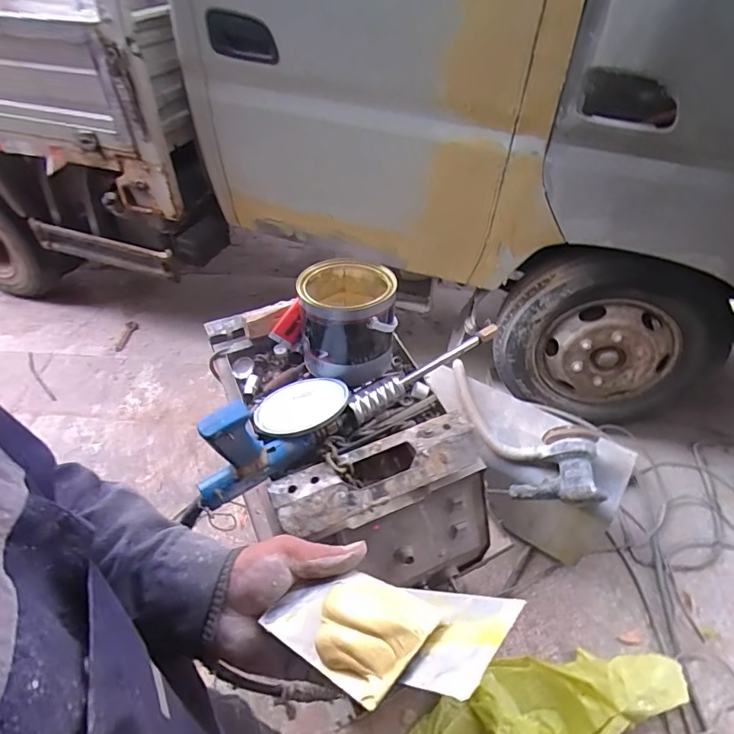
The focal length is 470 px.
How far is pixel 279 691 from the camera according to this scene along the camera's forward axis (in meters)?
1.032

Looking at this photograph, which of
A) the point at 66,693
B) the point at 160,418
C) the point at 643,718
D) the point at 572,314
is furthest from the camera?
the point at 160,418

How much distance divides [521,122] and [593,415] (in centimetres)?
107.2

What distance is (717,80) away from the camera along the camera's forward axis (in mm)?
1012

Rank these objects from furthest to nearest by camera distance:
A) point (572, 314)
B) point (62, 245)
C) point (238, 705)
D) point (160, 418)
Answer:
point (62, 245) → point (160, 418) → point (572, 314) → point (238, 705)

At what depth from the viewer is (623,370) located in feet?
5.113

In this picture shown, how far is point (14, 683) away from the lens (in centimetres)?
18.6

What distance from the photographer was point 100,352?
2.244 m

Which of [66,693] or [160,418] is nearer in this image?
[66,693]

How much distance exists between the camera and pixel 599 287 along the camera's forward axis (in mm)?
1454

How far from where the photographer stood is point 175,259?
1.992 metres

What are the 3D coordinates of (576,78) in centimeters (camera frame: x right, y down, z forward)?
(48.5, -66.9, 109.2)

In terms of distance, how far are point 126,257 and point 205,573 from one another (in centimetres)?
207.7

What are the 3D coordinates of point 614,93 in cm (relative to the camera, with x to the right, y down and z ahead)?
(57.4, -63.6, 109.3)

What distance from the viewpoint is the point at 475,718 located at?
1.208 metres

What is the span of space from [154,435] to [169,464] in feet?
0.538

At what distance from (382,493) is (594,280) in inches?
44.19

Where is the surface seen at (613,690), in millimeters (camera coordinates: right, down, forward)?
(618, 811, 1180)

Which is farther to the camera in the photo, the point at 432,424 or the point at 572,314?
the point at 572,314

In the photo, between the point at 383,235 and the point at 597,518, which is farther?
the point at 383,235

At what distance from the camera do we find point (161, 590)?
374 millimetres

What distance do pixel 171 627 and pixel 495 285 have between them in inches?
53.88

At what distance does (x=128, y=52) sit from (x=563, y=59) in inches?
59.03
